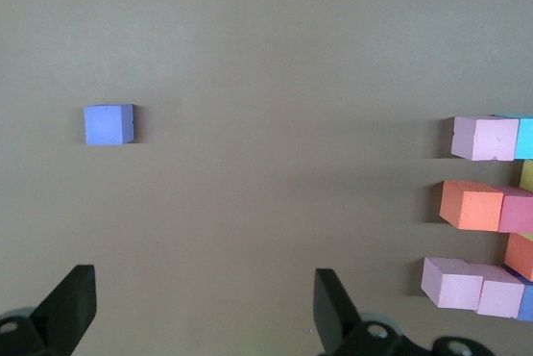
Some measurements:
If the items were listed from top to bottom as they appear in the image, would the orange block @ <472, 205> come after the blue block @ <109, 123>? yes
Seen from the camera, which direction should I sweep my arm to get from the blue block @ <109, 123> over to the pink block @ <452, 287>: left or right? right
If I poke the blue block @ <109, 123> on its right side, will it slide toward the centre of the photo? no
